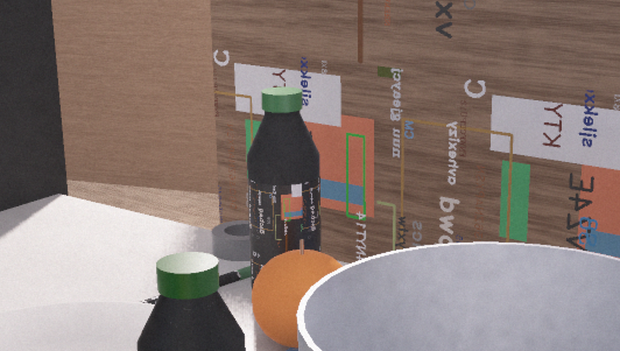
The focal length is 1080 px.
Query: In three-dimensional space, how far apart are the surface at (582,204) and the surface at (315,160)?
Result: 14.3 inches
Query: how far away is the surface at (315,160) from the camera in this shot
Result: Close to 31.4 inches.
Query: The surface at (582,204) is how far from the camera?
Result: That's 41.3 inches.
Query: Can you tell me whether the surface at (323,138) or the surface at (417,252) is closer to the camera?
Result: The surface at (417,252), it seems.
